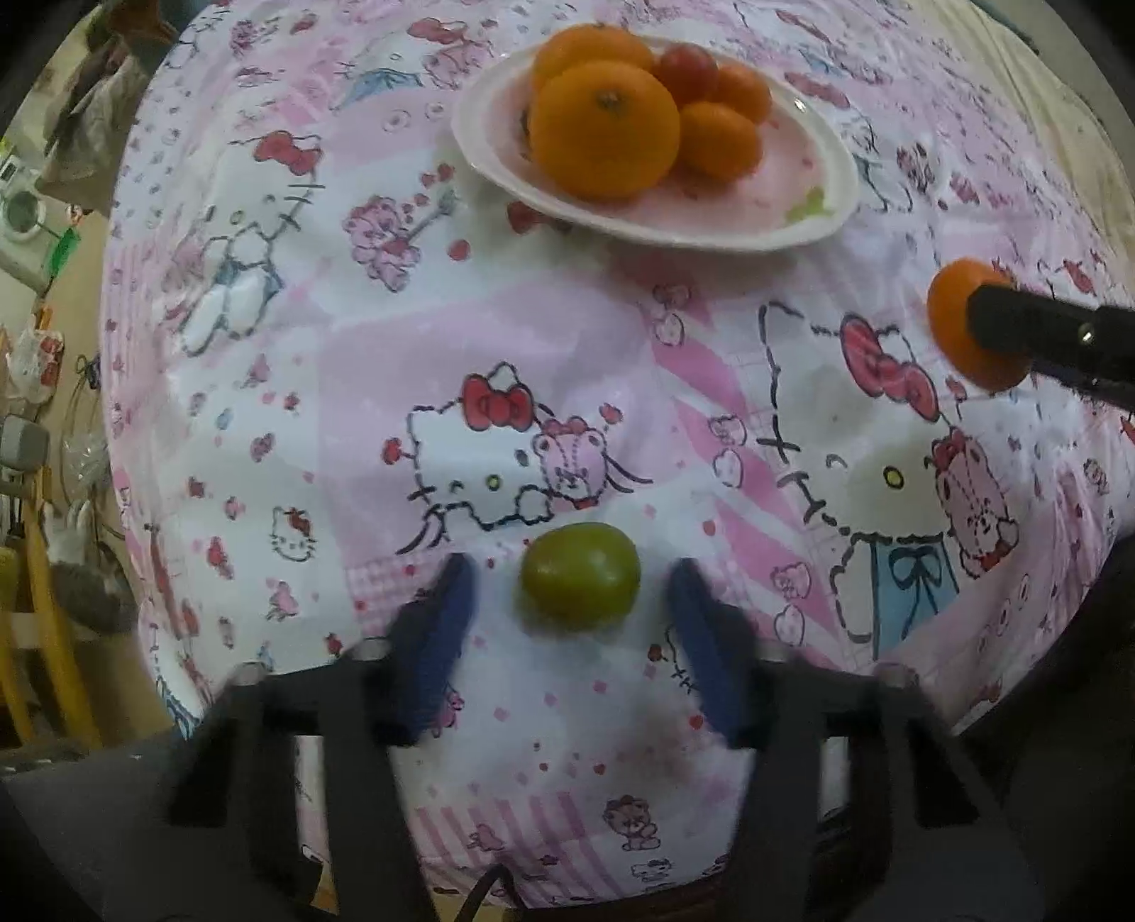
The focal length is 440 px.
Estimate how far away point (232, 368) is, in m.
0.13
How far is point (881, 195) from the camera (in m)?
0.16
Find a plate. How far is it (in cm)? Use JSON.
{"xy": [801, 193], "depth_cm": 16.1}
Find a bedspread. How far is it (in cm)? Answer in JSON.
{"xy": [364, 366], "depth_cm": 13.5}
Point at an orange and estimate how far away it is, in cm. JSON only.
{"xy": [604, 132], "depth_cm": 12.4}
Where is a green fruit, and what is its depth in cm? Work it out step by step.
Pixel: (581, 574)
Endpoints: (524, 589), (639, 562)
Span in pixels = √((639 − 524)² + (589 − 562)²) = 118 px
Actual span ≈ 3.1 cm
Depth = focal length × actual span ÷ span in pixels = 440 × 3.1 ÷ 118 = 11.6 cm
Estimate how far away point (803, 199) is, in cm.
15.8
